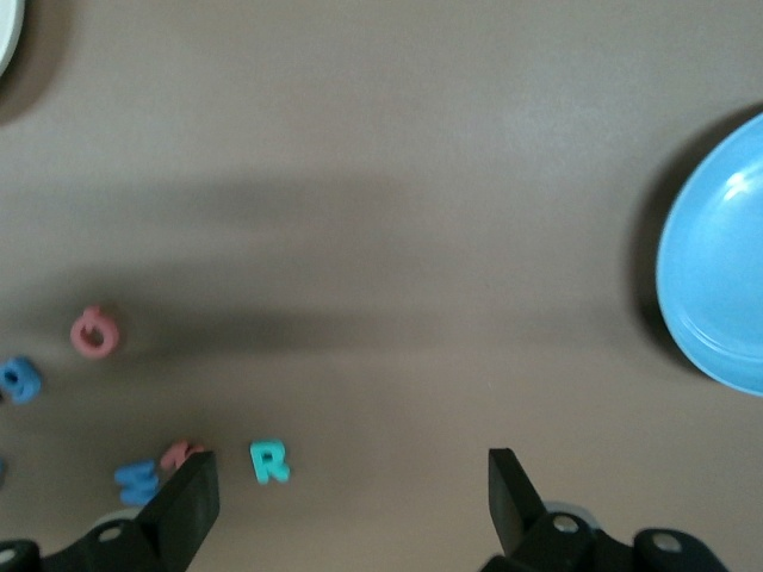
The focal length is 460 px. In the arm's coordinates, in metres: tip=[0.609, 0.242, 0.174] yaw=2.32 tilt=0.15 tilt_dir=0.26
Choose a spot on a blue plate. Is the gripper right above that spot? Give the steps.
Blue plate: pixel (711, 243)
Going straight down, the gripper lands at: (383, 310)
Error right in the image ≈ 0.223 m
Error up in the image ≈ 0.047 m
Image right, in the arm's axes = (cos(yaw), sin(yaw)) = (cos(2.32), sin(2.32)) = (-0.681, 0.732)
Image up, in the arm's axes = (-sin(yaw), cos(yaw)) = (-0.732, -0.681)
Move = error right × image right + error up × image up = 0.223 × (-0.681, 0.732) + 0.047 × (-0.732, -0.681) = (-0.186, 0.131) m
New position = tip + move = (0.609, 0.242) + (-0.186, 0.131) = (0.423, 0.373) m
Length of the move = √((-0.186)² + 0.131²) = 0.228 m
Lined up (within 0.02 m)? 0.228 ≥ 0.02, so no
